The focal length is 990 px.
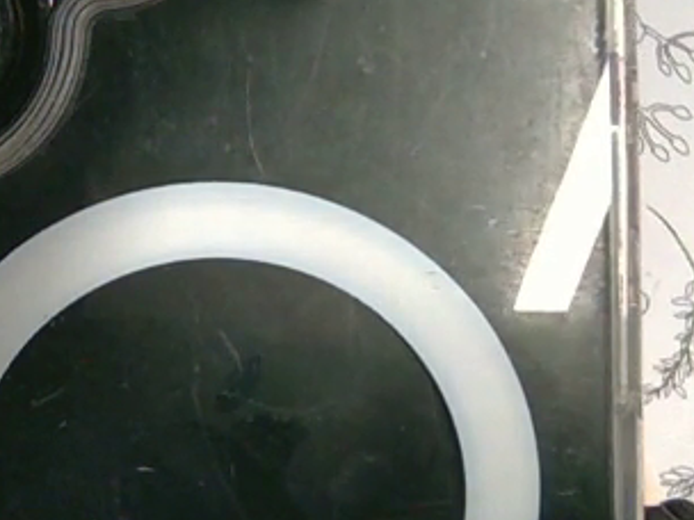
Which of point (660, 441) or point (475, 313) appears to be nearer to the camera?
point (475, 313)

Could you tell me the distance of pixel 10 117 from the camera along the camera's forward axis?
0.077 meters

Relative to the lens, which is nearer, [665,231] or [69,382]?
[69,382]

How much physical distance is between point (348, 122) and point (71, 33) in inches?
0.93

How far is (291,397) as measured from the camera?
83 mm

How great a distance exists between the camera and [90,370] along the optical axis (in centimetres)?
8.0

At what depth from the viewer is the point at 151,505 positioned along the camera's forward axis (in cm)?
8.3

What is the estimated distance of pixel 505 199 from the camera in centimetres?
8.4

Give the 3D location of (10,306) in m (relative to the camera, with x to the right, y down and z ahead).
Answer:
(-0.028, 0.004, 0.079)

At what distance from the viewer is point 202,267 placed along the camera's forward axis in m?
0.081

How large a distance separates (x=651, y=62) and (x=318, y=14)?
8.83 inches

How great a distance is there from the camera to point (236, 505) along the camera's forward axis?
8.3 centimetres

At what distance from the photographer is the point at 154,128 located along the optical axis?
7.9 centimetres

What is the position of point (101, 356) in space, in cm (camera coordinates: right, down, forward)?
(-2.0, 0.8, 8.0)

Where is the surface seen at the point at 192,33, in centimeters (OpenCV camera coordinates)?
(-1.3, -1.9, 7.9)

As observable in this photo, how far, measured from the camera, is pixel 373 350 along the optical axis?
3.28 inches

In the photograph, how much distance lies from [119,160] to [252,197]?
1.1 centimetres

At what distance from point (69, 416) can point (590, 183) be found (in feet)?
0.156

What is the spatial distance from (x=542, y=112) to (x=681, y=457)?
0.672ft

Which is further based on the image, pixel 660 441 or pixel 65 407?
pixel 660 441
